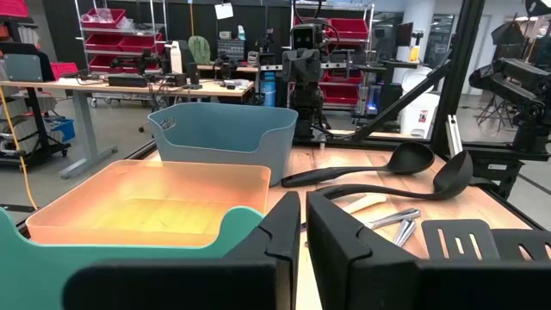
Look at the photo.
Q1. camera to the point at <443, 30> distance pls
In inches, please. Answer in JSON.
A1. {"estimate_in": 152.9}

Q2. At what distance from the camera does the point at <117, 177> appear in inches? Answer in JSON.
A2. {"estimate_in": 17.7}

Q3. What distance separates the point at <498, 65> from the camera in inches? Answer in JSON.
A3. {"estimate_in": 28.3}

